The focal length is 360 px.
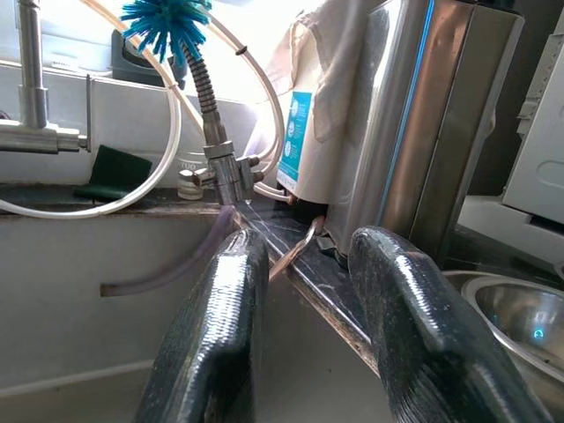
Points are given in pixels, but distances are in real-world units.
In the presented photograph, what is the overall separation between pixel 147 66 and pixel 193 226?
0.21m

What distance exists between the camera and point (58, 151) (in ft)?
1.19

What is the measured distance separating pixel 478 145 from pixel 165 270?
0.38 metres

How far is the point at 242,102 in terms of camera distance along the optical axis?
18.66 inches

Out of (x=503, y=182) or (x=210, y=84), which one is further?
(x=503, y=182)

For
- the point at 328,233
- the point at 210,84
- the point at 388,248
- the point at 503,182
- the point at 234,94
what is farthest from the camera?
the point at 503,182

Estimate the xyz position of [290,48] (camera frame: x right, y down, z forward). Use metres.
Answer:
(0.007, -0.184, 0.397)

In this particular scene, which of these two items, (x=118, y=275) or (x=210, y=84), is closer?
(x=210, y=84)

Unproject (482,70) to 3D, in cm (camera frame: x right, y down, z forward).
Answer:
(16.5, -11.7, 29.0)

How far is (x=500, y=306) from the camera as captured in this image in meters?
0.25

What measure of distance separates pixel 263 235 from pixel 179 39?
0.20 m

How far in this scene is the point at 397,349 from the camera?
2.69 inches

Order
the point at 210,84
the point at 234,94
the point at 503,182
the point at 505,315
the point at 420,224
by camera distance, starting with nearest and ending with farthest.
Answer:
the point at 505,315 < the point at 210,84 < the point at 420,224 < the point at 234,94 < the point at 503,182

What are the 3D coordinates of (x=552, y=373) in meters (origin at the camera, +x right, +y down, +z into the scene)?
(0.129, 0.078, 0.167)

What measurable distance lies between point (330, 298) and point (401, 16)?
9.22 inches

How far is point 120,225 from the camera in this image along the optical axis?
15.83 inches

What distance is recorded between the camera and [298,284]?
30.5 centimetres

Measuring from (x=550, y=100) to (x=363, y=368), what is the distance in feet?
1.62

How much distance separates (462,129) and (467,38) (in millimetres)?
73

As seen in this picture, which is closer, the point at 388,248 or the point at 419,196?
the point at 388,248

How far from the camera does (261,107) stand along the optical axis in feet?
1.56

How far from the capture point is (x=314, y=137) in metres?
0.39

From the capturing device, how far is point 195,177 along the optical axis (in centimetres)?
28.6
